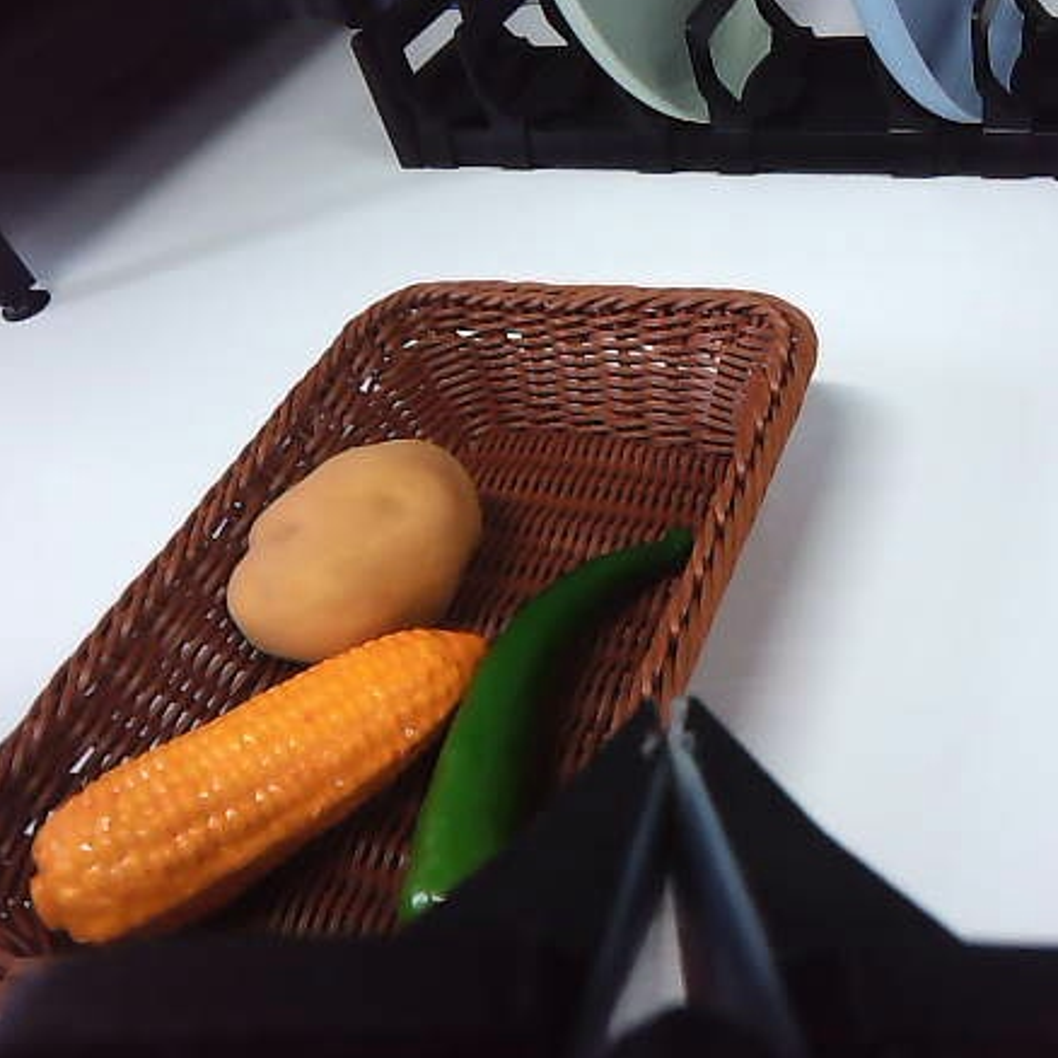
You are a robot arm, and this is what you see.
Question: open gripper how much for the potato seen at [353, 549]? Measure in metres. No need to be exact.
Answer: 0.09 metres

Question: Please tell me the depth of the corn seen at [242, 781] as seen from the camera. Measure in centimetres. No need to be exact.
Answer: 31 centimetres

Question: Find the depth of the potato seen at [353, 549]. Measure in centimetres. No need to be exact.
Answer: 35 centimetres

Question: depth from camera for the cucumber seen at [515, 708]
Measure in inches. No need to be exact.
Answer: 12 inches

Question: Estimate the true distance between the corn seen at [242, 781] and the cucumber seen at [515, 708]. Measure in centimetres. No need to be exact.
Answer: 8 centimetres

